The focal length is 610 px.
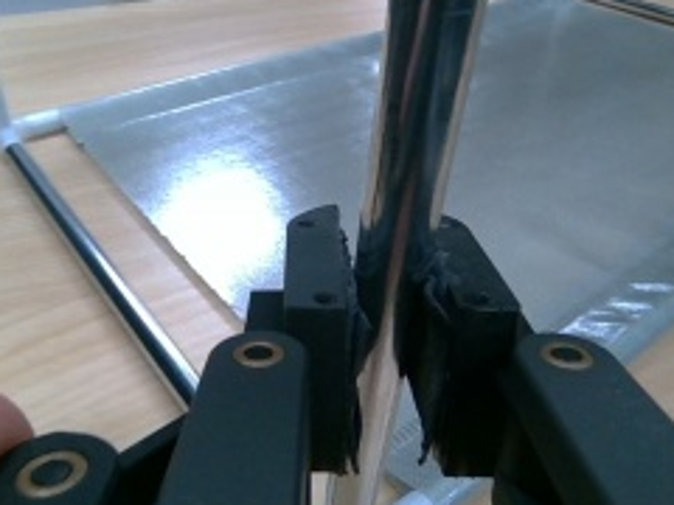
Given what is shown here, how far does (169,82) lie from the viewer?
1.180 ft

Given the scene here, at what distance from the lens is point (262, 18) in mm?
461

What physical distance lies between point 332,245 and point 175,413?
106 mm

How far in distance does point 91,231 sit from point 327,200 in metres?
0.10

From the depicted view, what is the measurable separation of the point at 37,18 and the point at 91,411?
1.236 ft

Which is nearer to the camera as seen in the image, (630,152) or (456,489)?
(456,489)

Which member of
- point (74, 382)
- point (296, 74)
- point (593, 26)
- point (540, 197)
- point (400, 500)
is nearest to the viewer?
point (400, 500)

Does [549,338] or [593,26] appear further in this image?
[593,26]

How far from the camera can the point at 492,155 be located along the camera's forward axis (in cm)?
30.9

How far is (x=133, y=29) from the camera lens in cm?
42.9

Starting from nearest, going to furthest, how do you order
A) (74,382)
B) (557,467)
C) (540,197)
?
(557,467), (74,382), (540,197)

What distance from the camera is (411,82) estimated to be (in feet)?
0.24

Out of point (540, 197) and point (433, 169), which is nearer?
point (433, 169)

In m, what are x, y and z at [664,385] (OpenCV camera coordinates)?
(0.104, 0.042, 0.197)

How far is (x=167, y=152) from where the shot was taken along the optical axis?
0.29 metres

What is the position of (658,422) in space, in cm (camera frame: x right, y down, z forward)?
(3.3, 1.8, 6.4)

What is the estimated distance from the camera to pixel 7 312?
0.21 m

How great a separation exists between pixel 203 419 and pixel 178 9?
470 millimetres

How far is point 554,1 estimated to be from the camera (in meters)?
0.52

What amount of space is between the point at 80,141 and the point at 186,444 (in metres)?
0.28

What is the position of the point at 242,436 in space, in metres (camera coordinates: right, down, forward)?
(-0.010, 0.018, 0.061)

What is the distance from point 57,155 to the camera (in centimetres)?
29.0

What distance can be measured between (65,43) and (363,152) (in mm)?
240
